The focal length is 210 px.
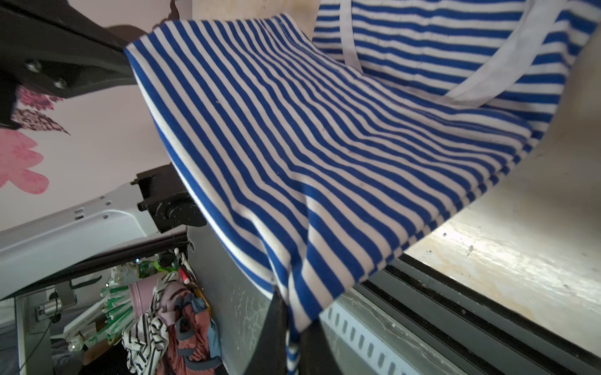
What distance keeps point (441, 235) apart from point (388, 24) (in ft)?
0.548

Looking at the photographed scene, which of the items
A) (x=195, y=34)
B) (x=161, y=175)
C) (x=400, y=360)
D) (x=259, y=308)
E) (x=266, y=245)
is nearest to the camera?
(x=266, y=245)

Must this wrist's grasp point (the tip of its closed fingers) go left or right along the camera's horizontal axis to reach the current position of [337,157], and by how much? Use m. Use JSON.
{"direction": "right", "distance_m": 0.028}

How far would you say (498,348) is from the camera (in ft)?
0.501

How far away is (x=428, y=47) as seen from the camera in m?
0.153

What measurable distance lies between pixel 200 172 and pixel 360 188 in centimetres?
8.8

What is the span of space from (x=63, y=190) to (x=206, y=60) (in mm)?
565

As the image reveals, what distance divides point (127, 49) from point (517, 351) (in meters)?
0.325

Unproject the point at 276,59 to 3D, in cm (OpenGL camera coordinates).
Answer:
(-1.4, 9.5, -17.8)

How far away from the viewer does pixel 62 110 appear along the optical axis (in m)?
0.438

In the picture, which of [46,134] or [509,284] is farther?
[46,134]

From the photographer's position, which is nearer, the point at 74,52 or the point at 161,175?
the point at 74,52

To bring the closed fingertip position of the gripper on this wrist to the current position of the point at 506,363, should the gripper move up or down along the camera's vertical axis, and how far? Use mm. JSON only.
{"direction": "down", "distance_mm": 73}

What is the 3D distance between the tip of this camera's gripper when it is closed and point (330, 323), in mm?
216

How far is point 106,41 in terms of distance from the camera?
136mm

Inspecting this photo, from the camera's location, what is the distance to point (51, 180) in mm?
455

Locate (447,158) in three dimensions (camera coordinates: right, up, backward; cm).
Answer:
(8.9, 1.1, -12.1)

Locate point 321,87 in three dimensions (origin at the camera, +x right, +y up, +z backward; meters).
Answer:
(0.022, 0.067, -0.165)

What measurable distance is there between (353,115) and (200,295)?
67.0cm

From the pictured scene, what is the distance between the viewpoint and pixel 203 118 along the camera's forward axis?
131mm

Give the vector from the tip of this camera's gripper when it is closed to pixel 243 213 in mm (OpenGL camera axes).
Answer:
(-25, 34, -16)

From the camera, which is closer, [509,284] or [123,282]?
[509,284]

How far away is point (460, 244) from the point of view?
164 mm

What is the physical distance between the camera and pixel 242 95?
148 millimetres

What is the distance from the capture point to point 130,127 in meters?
0.523

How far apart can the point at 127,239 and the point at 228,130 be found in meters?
0.269

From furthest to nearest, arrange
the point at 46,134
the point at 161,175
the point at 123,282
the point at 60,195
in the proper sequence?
the point at 123,282
the point at 60,195
the point at 46,134
the point at 161,175
